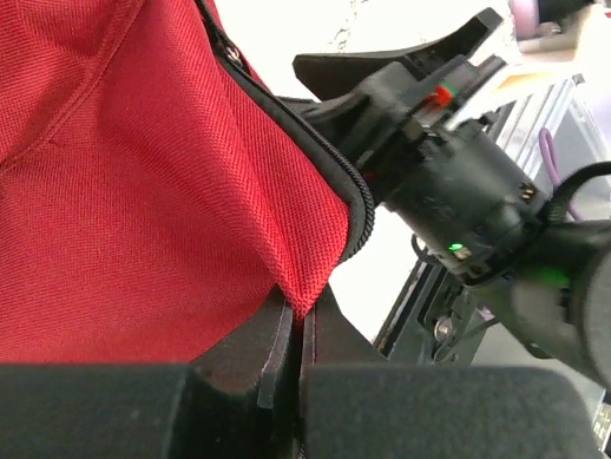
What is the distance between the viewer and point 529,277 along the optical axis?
0.172m

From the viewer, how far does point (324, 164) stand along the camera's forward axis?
0.141 m

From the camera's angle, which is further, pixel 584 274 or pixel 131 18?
pixel 131 18

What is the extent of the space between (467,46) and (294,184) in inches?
5.17

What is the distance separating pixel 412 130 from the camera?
167 millimetres

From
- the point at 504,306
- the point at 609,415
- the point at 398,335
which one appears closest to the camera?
the point at 504,306

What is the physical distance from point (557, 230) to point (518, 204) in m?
0.023

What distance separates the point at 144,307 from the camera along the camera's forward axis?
205mm

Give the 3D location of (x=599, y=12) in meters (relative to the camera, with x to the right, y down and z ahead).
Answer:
(0.095, -0.070, 0.144)

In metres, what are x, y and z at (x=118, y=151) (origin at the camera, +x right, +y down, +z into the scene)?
(-0.085, -0.036, 0.214)

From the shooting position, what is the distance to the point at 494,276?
19.7 cm

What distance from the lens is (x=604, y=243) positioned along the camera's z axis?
0.127m

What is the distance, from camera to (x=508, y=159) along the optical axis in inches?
7.81

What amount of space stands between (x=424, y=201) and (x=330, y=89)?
0.111 meters

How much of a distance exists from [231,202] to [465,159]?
0.336ft

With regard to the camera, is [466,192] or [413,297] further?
[413,297]

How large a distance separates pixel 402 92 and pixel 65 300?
0.174 metres

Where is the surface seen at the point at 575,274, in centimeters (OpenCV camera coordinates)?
(8.1, 1.4, 13.5)

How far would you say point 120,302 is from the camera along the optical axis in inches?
8.25

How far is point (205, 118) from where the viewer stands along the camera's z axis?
152 mm

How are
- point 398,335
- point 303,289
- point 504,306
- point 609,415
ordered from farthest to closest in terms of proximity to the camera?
point 609,415 > point 398,335 > point 504,306 > point 303,289

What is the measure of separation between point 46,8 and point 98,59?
1.08 inches

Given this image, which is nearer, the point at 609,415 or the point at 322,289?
the point at 322,289
